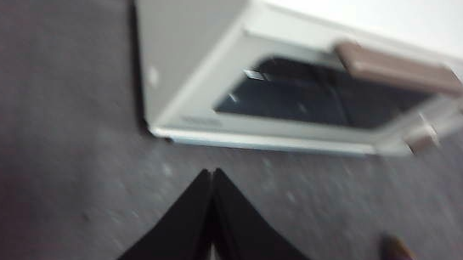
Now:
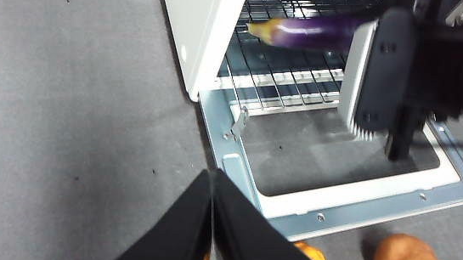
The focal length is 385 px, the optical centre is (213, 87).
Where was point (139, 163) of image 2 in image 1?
[68, 203]
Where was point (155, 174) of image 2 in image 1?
[85, 220]
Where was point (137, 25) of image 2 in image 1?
[96, 33]
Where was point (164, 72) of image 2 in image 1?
[119, 93]
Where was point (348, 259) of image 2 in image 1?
out of view
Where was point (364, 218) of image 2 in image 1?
out of view
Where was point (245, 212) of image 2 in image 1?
on the gripper
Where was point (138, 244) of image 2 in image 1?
on the gripper
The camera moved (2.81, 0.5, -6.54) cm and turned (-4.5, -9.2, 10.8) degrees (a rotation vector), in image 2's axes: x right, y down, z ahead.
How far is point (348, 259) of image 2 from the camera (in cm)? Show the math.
Match in image 1: out of view, so can't triangulate
Depth ≈ 38.8 cm
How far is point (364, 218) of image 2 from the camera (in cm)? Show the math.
Match in image 1: out of view, so can't triangulate
Depth ≈ 37.2 cm
